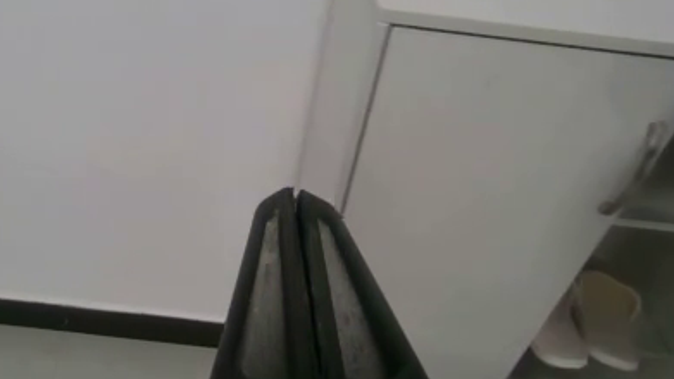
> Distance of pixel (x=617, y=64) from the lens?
41.6 cm
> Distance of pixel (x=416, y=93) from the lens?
40.8 cm
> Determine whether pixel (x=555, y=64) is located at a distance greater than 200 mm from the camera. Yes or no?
yes
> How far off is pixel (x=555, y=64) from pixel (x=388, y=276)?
21.7 cm
